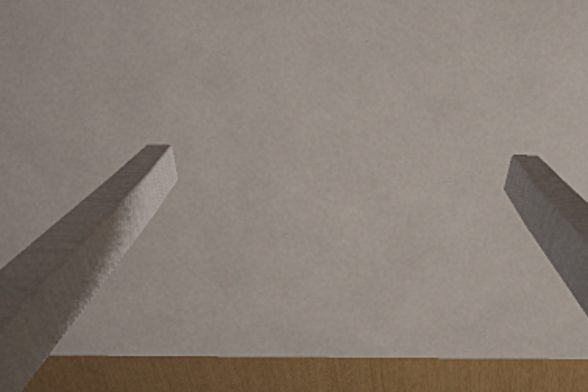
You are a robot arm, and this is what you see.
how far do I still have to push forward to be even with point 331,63 0.245 m ahead.
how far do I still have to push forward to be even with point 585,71 0.227 m ahead.
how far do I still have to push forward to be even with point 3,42 0.273 m ahead.
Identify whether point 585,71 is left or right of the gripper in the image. It's right for point 585,71.
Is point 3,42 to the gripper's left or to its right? Left, I think.
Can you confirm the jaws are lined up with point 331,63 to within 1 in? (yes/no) no
